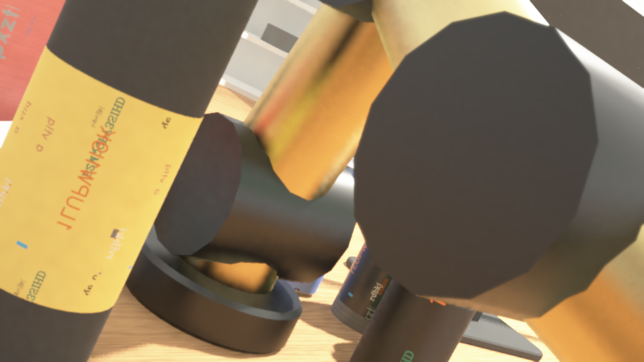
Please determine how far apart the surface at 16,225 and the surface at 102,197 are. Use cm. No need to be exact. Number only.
4

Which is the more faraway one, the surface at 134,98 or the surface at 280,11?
surface at 280,11

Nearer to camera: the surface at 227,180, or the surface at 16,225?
surface at 16,225

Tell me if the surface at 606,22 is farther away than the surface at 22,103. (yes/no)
Yes.

